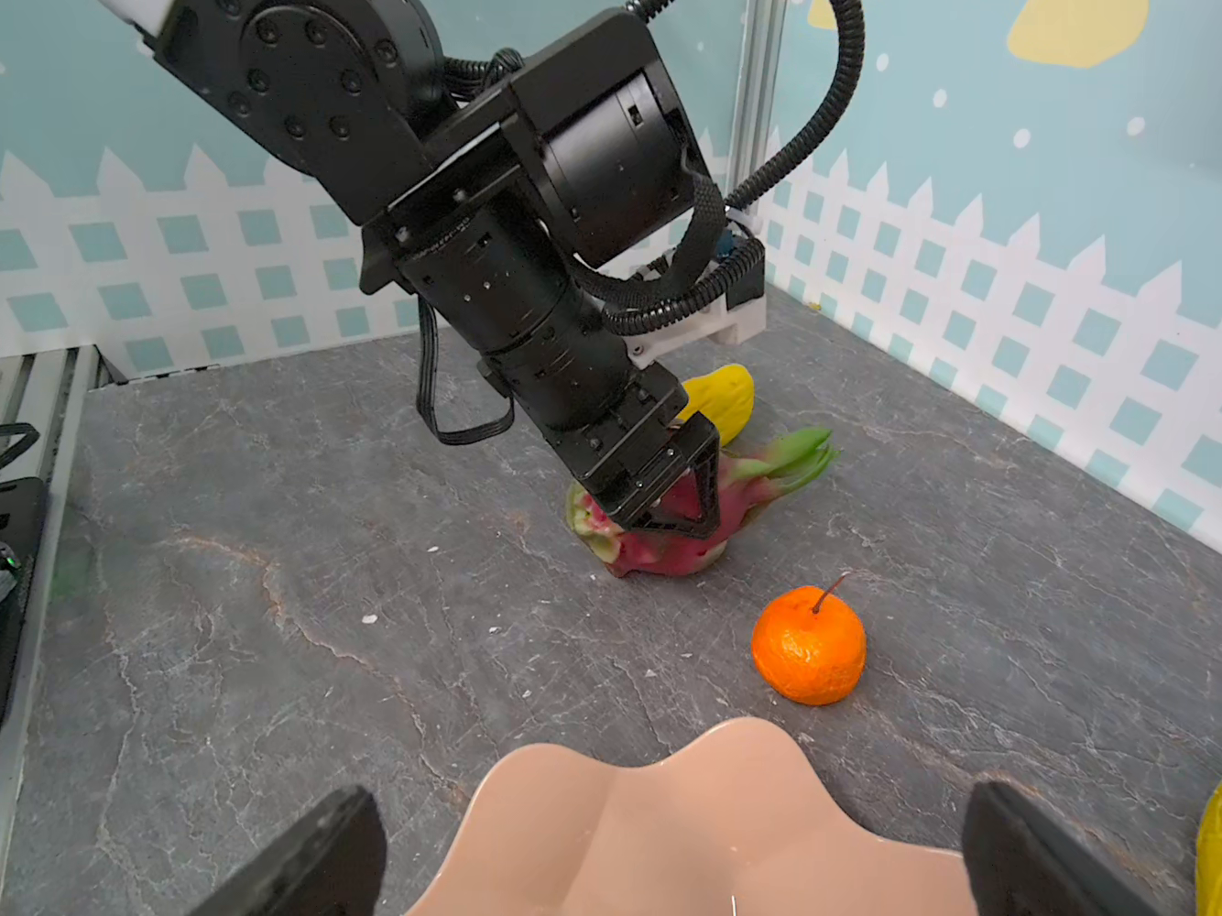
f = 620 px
(1) Give me the direct distance from the small orange at pixel (806, 629) to the magenta dragon fruit at pixel (757, 481). No need to be exact.
Solution: 10 cm.
(2) Let's figure out how wide the small orange at pixel (806, 629) is. No need to be exact.
Solution: 6 cm.
(3) what depth is the magenta dragon fruit at pixel (757, 481) at
No need to be exact.
Solution: 40 cm.
